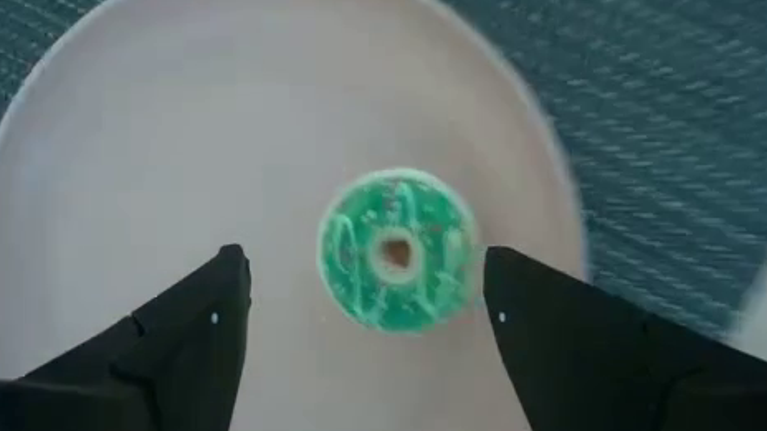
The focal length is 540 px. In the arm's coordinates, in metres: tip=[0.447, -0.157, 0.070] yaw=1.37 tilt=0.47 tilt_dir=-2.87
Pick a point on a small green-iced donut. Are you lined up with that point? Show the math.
Small green-iced donut: pixel (397, 250)
Where the gripper would land: (391, 247)
Offset right in the image ≈ 0.001 m
Offset up in the image ≈ -0.001 m
Image right, in the arm's axes = (cos(yaw), sin(yaw)) = (cos(1.37), sin(1.37)) = (0.199, 0.980)
Image up, in the arm's axes = (-sin(yaw), cos(yaw)) = (-0.980, 0.199)
Move = offset right × image right + offset up × image up = 0.001 × (0.199, 0.980) + (-0.001) × (-0.980, 0.199) = (0.001, 0.001) m
Goal = tip + move = (0.447, -0.157) + (0.001, 0.001) = (0.448, -0.156) m
Length of the move = √(0.001² + 0.001²) = 0.001 m
Lined up (within 0.02 m)? 0.001 < 0.02, so yes
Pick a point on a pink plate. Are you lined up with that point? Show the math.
Pink plate: pixel (202, 123)
Where the gripper would land: (391, 247)
Offset right in the image ≈ -0.069 m
Offset up in the image ≈ 0.042 m
Image right, in the arm's axes = (cos(yaw), sin(yaw)) = (cos(1.37), sin(1.37)) = (0.199, 0.980)
Image up, in the arm's axes = (-sin(yaw), cos(yaw)) = (-0.980, 0.199)
Move = offset right × image right + offset up × image up = -0.069 × (0.199, 0.980) + 0.042 × (-0.980, 0.199) = (-0.055, -0.059) m
Goal = tip + move = (0.447, -0.157) + (-0.055, -0.059) = (0.392, -0.216) m
Length of the move = √((-0.055)² + (-0.059)²) = 0.081 m
Lined up (within 0.02 m)? 0.081 ≥ 0.02, so no
